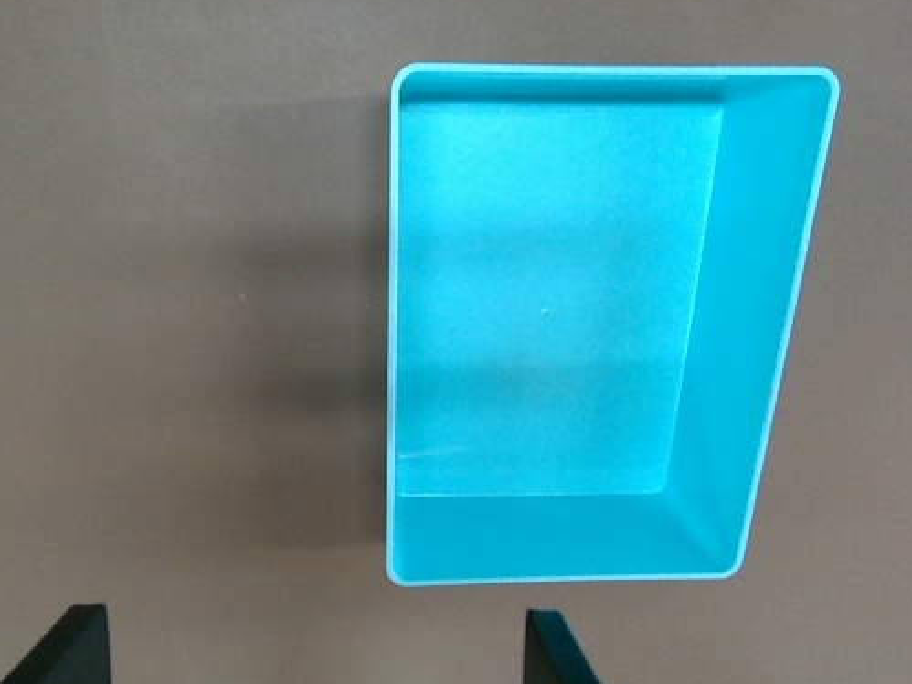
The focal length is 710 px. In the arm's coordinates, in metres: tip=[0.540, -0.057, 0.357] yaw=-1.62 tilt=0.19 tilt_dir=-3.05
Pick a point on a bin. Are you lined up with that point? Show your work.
Bin: at (768, 297)
Where the gripper would land: (335, 304)
Error right in the picture ≈ 0.266 m
Error up in the picture ≈ 0.017 m
Picture right, in the arm's axes = (cos(yaw), sin(yaw)) = (cos(-1.62), sin(-1.62)) = (-0.049, -0.999)
Picture up, in the arm's axes = (-sin(yaw), cos(yaw)) = (0.999, -0.049)
Move = error right × picture right + error up × picture up = 0.266 × (-0.049, -0.999) + 0.017 × (0.999, -0.049) = (0.004, -0.267) m
Goal = tip + move = (0.540, -0.057) + (0.004, -0.267) = (0.544, -0.324) m
Length of the move = √(0.004² + (-0.267)²) = 0.267 m
Lined up (within 0.02 m)? 0.267 ≥ 0.02, so no
